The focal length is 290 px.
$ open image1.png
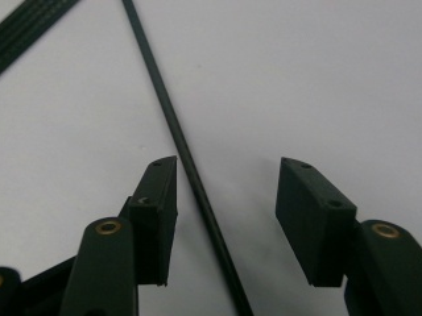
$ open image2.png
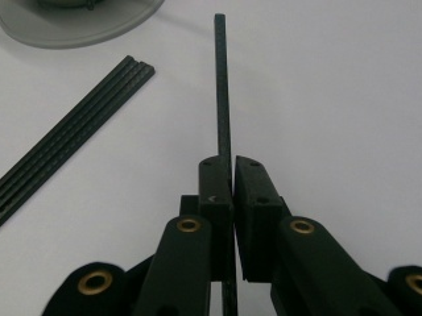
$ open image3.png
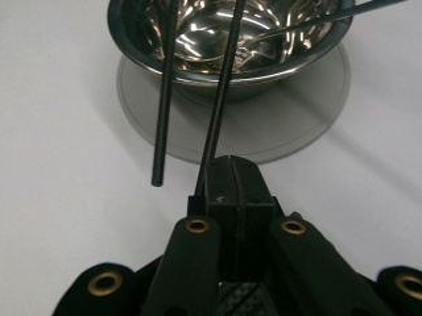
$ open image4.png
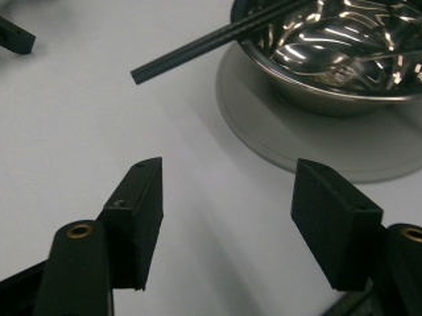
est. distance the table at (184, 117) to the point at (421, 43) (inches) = 6
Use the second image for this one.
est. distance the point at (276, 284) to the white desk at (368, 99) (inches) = 6
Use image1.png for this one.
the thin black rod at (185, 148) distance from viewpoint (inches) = 5
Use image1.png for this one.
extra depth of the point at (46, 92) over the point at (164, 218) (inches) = 3
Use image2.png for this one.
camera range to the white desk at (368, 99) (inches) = 8
